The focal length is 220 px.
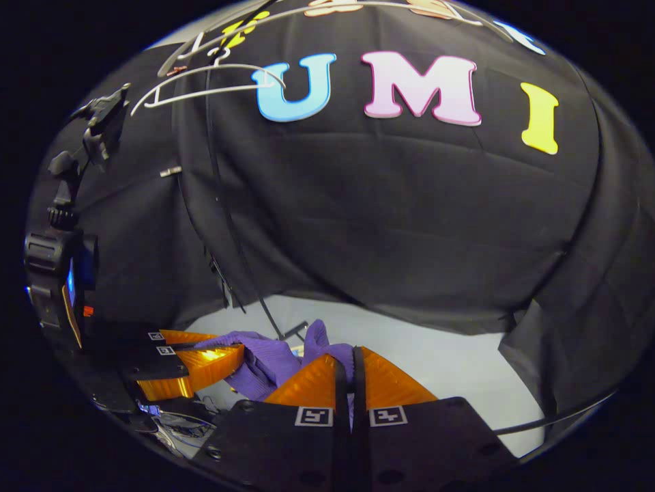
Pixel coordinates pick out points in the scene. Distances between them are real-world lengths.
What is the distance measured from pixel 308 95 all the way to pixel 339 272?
73.9 centimetres

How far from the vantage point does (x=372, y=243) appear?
73.2 centimetres

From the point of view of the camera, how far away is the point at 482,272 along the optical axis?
2.069 ft

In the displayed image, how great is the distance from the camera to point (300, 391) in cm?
8.3

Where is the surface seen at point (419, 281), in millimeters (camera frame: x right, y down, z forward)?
(338, 151, 747)

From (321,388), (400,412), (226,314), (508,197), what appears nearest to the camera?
(400,412)

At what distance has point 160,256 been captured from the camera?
94.6 centimetres

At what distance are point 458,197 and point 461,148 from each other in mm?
166

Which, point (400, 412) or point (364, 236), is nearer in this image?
point (400, 412)

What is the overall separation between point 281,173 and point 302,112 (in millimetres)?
250

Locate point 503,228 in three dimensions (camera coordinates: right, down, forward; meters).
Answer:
(0.555, -0.068, 0.529)

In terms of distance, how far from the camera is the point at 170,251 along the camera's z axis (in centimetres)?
96.2

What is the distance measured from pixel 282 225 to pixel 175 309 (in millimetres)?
1010

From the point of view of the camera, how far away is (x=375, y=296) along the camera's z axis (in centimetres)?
86.0

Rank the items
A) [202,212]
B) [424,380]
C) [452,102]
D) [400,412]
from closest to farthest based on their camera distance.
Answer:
[400,412], [452,102], [424,380], [202,212]

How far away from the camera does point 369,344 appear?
2.602 feet

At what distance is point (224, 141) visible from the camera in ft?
2.362

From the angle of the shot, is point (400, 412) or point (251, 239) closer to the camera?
point (400, 412)

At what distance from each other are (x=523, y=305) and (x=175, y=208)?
1.680 metres

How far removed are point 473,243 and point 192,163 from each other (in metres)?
1.175

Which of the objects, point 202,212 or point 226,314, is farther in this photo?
point 226,314

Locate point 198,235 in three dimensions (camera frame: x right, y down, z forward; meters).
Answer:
(-0.669, -0.065, 0.992)

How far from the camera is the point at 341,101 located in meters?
0.515
